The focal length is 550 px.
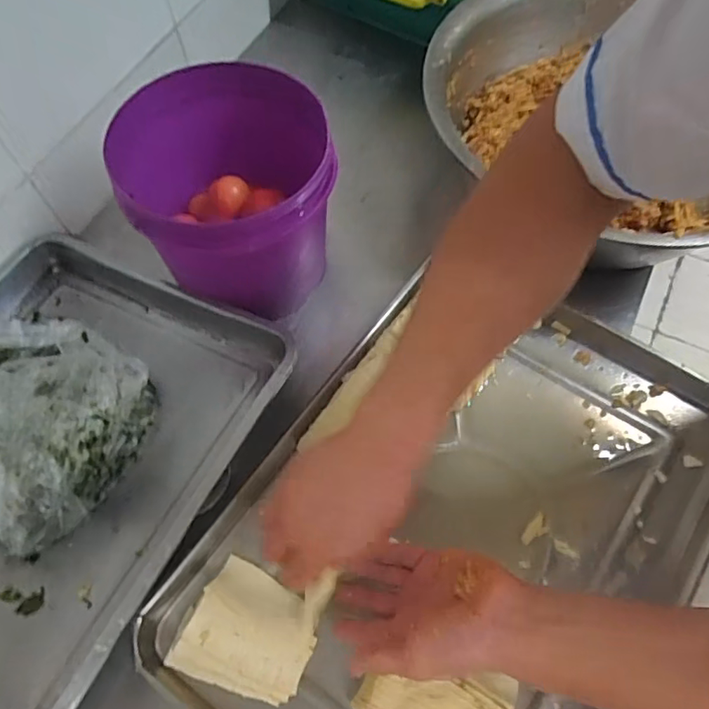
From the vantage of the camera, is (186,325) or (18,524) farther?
(186,325)

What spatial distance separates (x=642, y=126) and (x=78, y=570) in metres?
0.57

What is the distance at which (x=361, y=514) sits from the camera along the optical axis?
37.6cm

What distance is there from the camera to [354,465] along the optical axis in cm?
37.0

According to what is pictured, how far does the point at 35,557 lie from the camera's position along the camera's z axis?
521 mm

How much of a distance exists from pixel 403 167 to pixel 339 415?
1.511ft

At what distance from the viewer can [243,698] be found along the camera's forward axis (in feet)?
1.57

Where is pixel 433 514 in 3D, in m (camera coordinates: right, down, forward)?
(0.086, 0.175, 0.581)

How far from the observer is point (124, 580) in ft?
1.63

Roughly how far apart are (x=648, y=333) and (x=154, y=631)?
1479mm

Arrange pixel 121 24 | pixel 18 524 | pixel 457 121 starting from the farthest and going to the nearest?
pixel 121 24 → pixel 457 121 → pixel 18 524

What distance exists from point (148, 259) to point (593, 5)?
70.4 cm

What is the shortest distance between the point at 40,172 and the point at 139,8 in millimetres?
690

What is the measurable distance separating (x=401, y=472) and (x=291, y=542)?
97mm

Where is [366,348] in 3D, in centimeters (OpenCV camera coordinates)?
(1.4, -0.5, 62.3)

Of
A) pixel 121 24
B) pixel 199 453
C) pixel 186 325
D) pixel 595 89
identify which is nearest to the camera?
pixel 595 89

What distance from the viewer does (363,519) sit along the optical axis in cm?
37.6

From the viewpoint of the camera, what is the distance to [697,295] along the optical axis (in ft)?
6.10

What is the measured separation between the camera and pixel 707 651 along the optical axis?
0.31 meters

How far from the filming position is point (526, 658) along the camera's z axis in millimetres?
360

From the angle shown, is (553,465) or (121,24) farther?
(121,24)

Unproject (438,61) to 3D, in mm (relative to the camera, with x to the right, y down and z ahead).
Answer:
(103, -354, 696)

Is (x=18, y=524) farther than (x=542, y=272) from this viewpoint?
Yes
